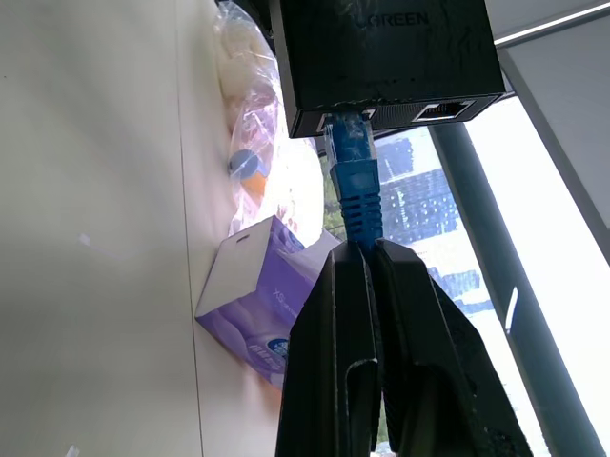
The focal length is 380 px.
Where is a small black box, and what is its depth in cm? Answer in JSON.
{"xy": [412, 62], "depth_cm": 9.1}
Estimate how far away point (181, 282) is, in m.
0.23
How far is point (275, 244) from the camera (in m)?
0.26
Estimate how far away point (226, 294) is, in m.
0.24
